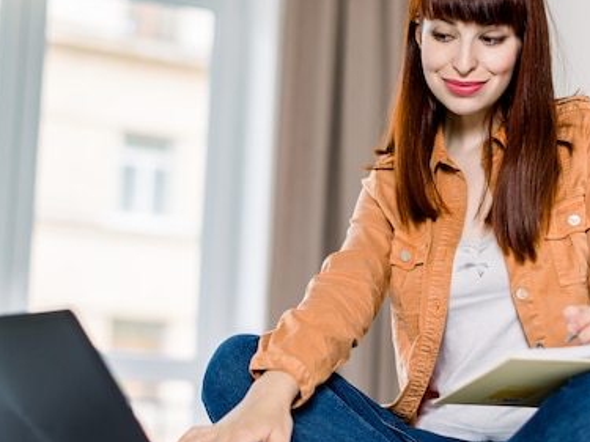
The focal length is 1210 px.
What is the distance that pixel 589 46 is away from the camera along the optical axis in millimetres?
3351

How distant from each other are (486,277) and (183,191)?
247cm

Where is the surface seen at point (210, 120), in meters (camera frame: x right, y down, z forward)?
(-0.27, -0.32, 3.81)

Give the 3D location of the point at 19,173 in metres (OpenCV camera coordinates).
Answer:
(-0.81, -0.14, 3.57)

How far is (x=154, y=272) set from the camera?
4.03 m

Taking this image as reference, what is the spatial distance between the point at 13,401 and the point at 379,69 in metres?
2.74

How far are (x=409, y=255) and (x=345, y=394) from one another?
269 millimetres

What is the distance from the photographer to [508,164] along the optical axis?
1.62 m

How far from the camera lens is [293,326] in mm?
1434

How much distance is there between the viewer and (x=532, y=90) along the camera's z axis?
1.62 meters

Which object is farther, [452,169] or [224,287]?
[224,287]

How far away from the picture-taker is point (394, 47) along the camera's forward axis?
3700 mm

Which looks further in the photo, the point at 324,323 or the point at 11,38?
the point at 11,38

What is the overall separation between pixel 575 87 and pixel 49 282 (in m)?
1.72

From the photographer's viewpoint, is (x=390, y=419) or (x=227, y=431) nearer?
(x=227, y=431)

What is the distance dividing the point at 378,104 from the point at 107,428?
2.77 metres

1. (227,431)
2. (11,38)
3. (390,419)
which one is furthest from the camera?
(11,38)

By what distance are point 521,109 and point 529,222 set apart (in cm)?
16

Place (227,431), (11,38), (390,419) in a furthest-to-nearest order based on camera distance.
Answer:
(11,38)
(390,419)
(227,431)

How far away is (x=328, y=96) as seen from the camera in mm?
3596

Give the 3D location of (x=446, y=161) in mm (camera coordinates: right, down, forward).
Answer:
(216, -85, 1731)

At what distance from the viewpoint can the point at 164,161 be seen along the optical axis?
157 inches

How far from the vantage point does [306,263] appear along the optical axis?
351 centimetres
